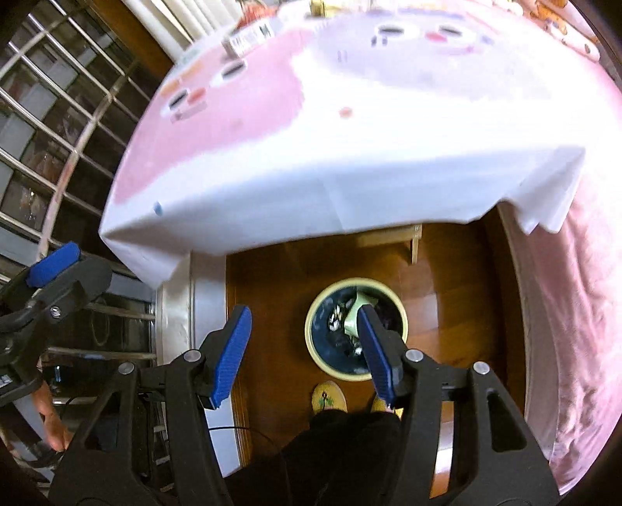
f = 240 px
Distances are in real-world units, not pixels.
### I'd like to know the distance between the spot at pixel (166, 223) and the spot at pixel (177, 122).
Straight line: 18.3 cm.

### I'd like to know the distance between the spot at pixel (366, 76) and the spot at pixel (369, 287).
Straight line: 53.9 cm.

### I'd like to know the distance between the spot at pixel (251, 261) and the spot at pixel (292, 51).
Straight line: 86.5 cm.

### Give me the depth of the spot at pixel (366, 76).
23.3 cm.

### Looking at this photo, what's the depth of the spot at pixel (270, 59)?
Looks like 30.7 cm.

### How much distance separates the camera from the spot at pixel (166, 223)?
28.7 cm or so.

